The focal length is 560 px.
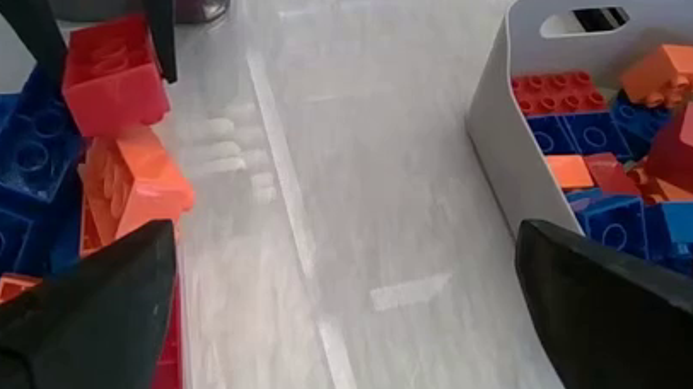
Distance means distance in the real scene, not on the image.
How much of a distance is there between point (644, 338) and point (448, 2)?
37.4 cm

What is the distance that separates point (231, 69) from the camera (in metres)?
0.347

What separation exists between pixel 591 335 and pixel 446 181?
0.244 meters

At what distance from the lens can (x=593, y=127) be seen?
1.114ft

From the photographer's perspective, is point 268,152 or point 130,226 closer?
point 130,226

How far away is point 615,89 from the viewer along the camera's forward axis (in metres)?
0.366

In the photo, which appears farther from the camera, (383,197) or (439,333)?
(383,197)

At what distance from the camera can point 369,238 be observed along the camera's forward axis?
0.303m

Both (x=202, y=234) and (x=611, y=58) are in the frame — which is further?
(x=611, y=58)

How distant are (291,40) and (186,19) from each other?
0.234ft

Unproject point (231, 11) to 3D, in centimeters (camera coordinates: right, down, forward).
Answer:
(-8.1, -12.8, 37.3)

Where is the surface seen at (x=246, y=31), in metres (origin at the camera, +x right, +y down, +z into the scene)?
(-0.068, -0.111, 0.366)

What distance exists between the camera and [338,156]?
1.071 ft

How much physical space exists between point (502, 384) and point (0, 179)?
242 millimetres

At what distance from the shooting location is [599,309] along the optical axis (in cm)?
8.7

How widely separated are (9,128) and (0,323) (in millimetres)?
189

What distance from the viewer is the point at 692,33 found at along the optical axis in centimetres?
33.3

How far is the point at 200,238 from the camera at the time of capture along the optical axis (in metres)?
0.285

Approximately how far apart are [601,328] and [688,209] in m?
0.222

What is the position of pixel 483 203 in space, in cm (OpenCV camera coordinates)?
(7.7, 0.5, 32.7)

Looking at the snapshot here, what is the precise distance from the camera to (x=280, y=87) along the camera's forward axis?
1.132 feet

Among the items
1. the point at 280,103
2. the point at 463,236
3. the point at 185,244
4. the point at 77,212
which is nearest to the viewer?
the point at 77,212

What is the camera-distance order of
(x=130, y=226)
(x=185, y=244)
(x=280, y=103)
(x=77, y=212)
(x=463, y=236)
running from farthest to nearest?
(x=280, y=103) > (x=463, y=236) > (x=185, y=244) > (x=77, y=212) > (x=130, y=226)
